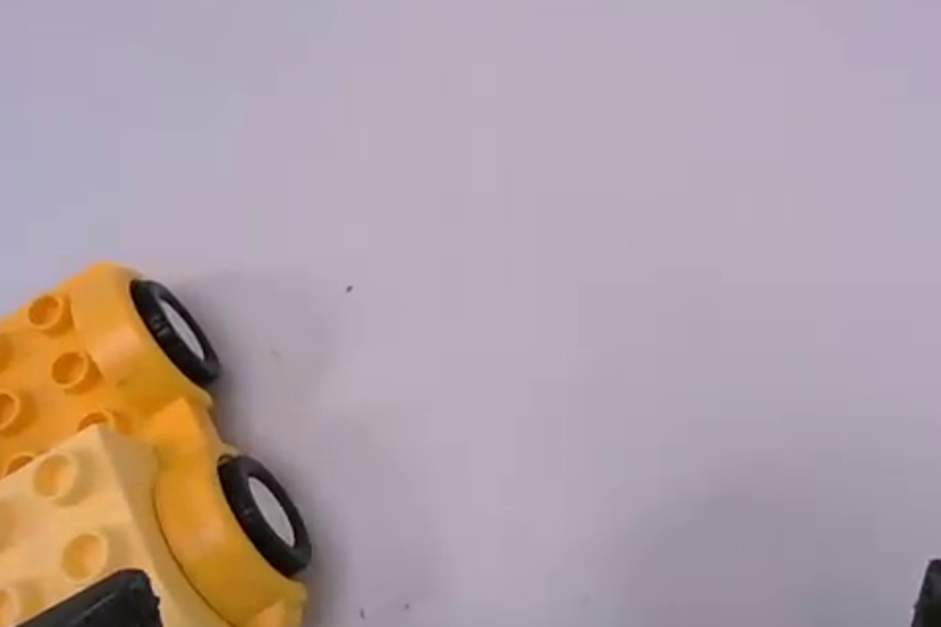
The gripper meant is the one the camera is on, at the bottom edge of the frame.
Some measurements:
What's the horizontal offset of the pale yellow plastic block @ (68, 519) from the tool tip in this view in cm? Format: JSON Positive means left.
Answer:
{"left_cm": 8.1}
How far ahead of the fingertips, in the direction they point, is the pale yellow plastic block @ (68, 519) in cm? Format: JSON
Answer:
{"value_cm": 3.4}
